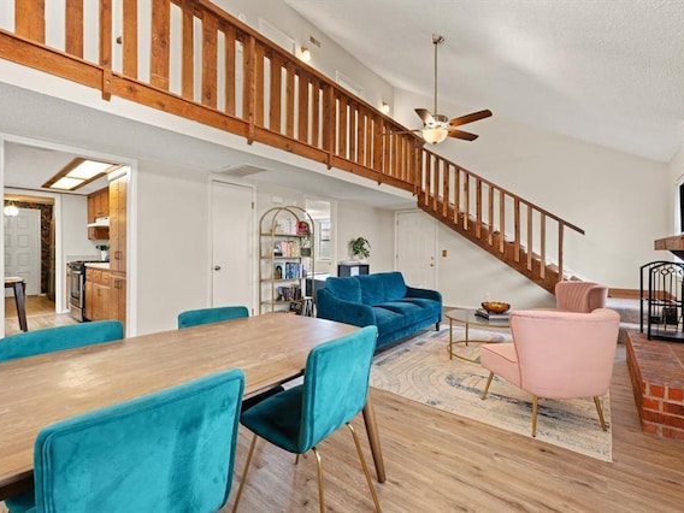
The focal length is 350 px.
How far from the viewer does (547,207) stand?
6.38 metres

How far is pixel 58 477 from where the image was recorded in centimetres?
71

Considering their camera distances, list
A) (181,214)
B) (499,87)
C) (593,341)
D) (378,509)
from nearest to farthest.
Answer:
1. (378,509)
2. (593,341)
3. (181,214)
4. (499,87)

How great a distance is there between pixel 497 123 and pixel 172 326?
668 cm

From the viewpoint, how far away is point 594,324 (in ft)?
7.22

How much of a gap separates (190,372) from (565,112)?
558 cm

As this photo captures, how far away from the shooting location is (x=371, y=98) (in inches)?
287

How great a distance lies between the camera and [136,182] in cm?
372

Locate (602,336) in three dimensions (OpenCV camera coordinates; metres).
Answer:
(1.65, 0.51, 2.24)

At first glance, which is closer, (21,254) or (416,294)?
(416,294)

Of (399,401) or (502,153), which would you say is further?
(502,153)

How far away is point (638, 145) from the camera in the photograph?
4.98 metres

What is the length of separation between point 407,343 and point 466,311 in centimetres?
84

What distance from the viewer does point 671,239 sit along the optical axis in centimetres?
292

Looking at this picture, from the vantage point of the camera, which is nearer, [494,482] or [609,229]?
[494,482]

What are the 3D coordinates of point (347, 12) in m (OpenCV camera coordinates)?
(0.07, -3.39, 4.82)

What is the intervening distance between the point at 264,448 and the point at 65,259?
6.54m

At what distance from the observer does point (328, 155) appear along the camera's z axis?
14.0 ft

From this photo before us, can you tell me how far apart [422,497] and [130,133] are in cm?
332

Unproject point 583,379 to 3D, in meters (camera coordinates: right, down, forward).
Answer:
(1.58, 0.81, 2.30)

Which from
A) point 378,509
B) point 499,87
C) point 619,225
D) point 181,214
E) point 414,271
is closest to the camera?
point 378,509

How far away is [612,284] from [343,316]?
15.9 feet

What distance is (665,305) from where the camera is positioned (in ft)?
11.9
